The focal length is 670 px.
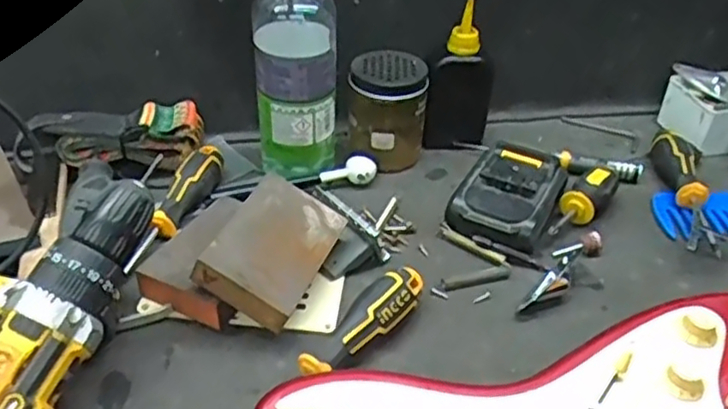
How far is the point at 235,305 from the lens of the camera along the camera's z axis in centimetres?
44.5

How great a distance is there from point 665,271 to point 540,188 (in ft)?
0.375

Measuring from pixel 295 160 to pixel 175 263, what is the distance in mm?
159

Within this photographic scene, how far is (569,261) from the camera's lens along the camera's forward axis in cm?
52.5

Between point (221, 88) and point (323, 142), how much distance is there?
4.93 inches

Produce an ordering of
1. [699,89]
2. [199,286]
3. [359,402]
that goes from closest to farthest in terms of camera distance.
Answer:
[359,402] < [199,286] < [699,89]

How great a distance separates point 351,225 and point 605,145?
1.028 feet

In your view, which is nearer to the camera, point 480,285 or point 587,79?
point 480,285

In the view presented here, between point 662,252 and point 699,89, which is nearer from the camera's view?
point 662,252

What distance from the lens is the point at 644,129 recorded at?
2.304ft

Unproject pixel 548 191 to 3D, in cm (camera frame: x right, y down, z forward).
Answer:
(15.2, -1.1, 55.4)

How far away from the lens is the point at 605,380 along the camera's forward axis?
0.379 metres

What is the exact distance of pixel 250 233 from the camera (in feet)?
1.509

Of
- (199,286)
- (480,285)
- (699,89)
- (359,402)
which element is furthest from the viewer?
(699,89)

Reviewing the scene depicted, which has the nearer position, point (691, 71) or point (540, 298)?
point (540, 298)

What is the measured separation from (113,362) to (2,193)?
17.3 centimetres

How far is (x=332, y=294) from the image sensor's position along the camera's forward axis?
0.490m

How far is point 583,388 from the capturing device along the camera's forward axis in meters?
0.374

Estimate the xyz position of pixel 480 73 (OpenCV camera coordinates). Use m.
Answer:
(0.107, -0.121, 0.621)

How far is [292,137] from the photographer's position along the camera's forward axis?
0.562m

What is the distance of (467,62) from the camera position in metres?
0.609

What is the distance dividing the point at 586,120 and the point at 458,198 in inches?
9.07

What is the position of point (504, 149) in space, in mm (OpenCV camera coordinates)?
(120, -47, 577)
